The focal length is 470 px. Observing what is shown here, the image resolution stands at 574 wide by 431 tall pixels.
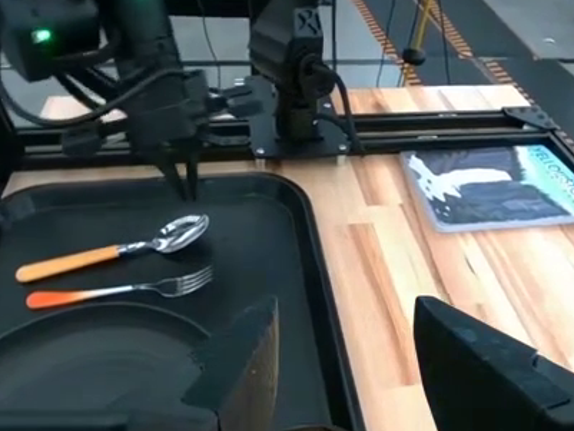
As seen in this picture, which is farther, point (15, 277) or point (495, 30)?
point (495, 30)

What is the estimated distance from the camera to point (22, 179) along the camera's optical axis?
0.579 m

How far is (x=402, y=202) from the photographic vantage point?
570 millimetres

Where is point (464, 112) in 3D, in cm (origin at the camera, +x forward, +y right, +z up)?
(70.2, 27.2, 15.8)

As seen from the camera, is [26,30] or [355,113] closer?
[26,30]

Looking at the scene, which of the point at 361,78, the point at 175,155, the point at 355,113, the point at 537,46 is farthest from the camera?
the point at 537,46

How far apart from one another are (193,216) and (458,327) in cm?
47.4

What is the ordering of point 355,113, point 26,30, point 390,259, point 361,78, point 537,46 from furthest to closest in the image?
point 537,46 > point 361,78 > point 355,113 > point 390,259 > point 26,30

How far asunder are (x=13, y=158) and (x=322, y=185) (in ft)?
1.252

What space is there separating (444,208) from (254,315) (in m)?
0.501

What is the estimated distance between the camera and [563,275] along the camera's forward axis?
487 mm

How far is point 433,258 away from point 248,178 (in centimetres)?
23.7

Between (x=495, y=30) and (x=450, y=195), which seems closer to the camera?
(x=450, y=195)

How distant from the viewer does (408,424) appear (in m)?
0.368

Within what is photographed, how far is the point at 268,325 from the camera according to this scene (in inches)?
3.40

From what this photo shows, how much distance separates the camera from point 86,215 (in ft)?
1.771

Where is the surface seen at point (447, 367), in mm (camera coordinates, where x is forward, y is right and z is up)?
(86, 31, -29)

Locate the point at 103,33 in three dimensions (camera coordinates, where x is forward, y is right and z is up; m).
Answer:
(0.378, -0.145, 0.144)

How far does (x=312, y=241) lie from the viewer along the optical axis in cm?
48.7

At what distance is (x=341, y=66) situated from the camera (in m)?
2.773

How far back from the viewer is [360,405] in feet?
1.175

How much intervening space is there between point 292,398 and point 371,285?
0.148 meters

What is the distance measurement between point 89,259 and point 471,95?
0.635 m
